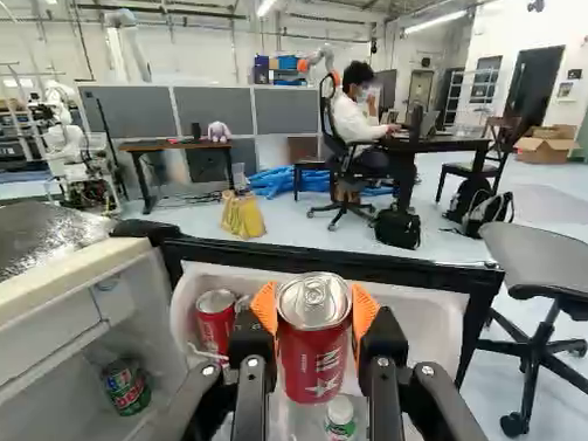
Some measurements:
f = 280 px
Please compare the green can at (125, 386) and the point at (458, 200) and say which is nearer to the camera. The green can at (125, 386) is nearer.
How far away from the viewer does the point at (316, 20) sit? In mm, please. Roughly 7237 millimeters from the viewpoint.
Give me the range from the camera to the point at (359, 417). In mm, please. That's 402 millimeters.
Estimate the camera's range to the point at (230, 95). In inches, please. 136.2 inches from the camera.
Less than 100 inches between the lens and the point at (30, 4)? nope
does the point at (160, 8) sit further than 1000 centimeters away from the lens nope
